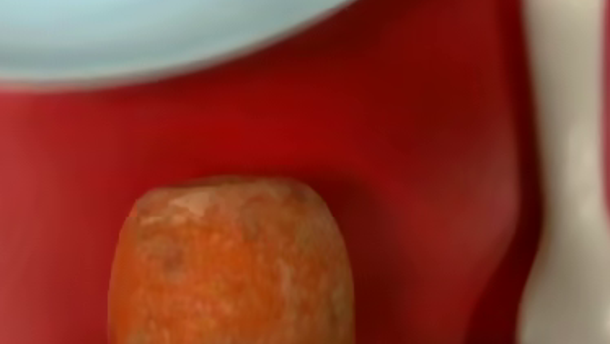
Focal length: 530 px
(1) Camera-to-spot at pixel column 261, row 88 range? Answer in a sentence.
Solution: From the viewpoint of this photo, the spot at pixel column 261, row 88 is 0.105 metres away.
(2) Find the depth of the spot at pixel column 358, row 176. Answer in a sentence.
Solution: The spot at pixel column 358, row 176 has a depth from the camera of 0.109 metres.
(3) Is the spot at pixel column 2, row 114 more remote from the camera than the spot at pixel column 212, row 302?
Solution: Yes.
(4) Who's farther from the camera here, the spot at pixel column 299, row 287 or the spot at pixel column 545, row 211? Answer in a sentence.
Solution: Seen from the camera, of the spot at pixel column 299, row 287 and the spot at pixel column 545, row 211 the further one is the spot at pixel column 545, row 211.
